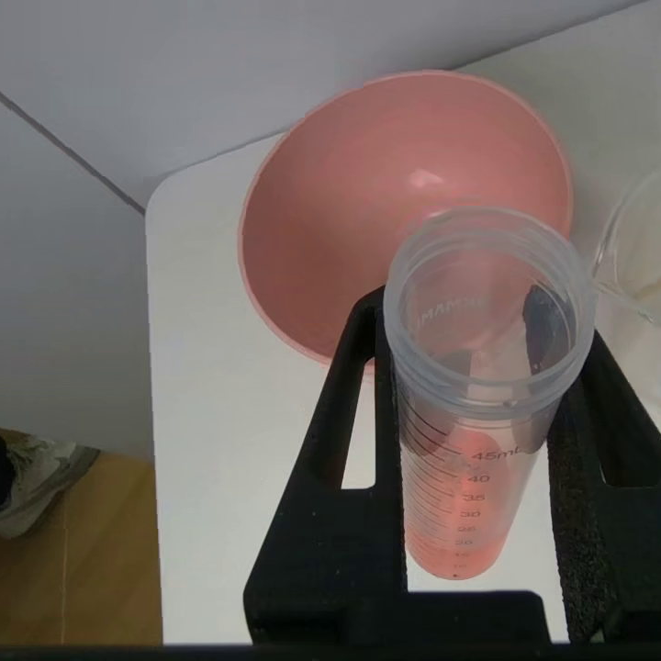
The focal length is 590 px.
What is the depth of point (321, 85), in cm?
36.2
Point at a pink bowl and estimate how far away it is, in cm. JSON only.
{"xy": [428, 143], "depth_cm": 31.0}
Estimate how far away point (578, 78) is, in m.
0.35
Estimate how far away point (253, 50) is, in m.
0.33
